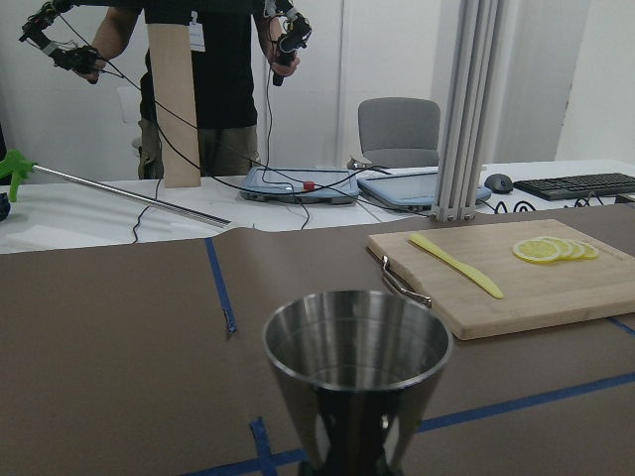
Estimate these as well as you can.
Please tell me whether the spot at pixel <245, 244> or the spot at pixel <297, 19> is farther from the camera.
the spot at pixel <297, 19>
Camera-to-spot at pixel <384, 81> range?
263.7 cm
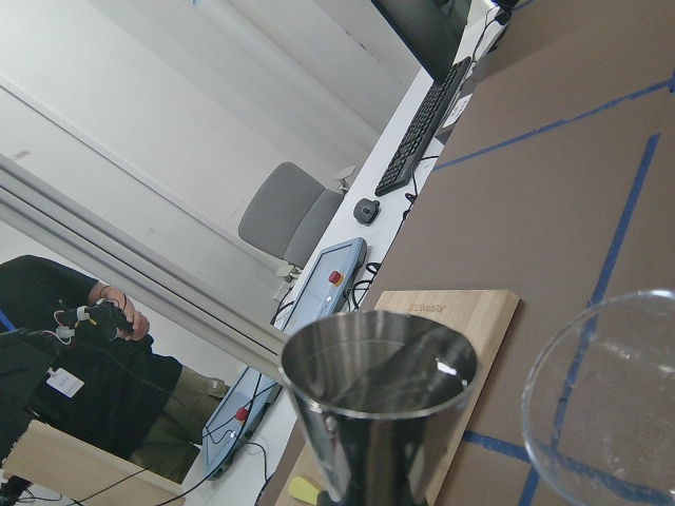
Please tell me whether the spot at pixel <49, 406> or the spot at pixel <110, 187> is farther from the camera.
the spot at pixel <110, 187>
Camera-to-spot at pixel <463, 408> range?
18.2 cm
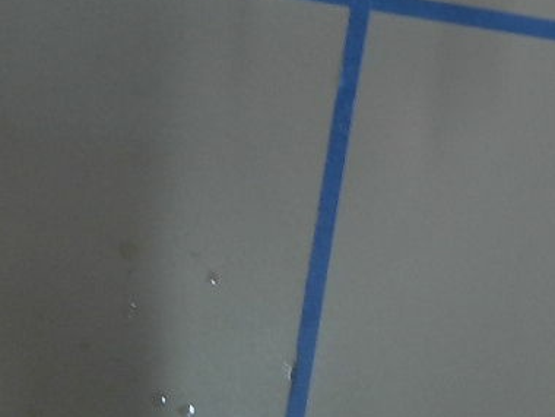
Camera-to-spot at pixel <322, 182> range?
33.9 cm
